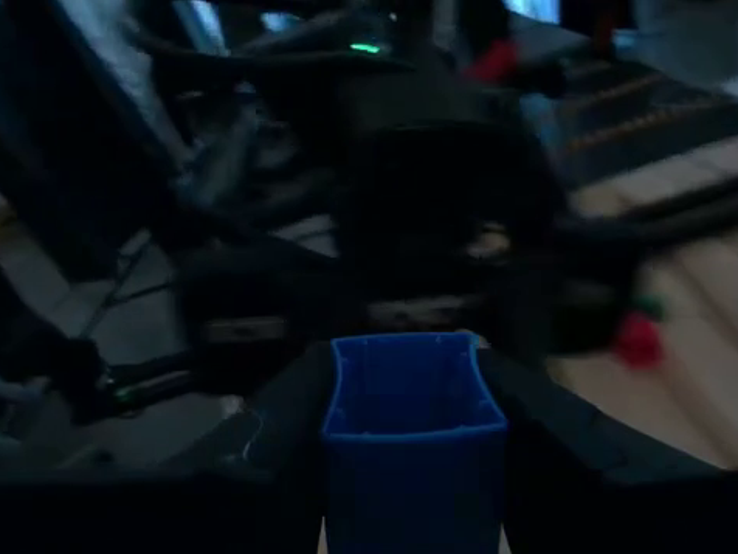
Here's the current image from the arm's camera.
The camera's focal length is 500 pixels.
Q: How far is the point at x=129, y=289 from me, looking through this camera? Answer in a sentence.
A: The depth is 306 centimetres.
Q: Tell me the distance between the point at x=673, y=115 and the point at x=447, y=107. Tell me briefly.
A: Approximately 285 centimetres.
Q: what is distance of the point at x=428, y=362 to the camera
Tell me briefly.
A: 11 centimetres or so.
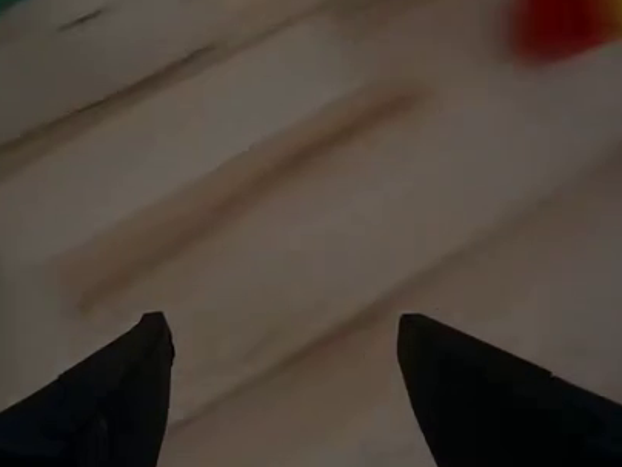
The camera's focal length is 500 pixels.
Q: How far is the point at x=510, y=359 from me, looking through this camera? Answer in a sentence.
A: The depth is 8 centimetres.
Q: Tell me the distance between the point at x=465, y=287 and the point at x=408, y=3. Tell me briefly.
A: Approximately 14 centimetres.
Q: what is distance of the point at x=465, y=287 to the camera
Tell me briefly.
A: 26 centimetres or so.
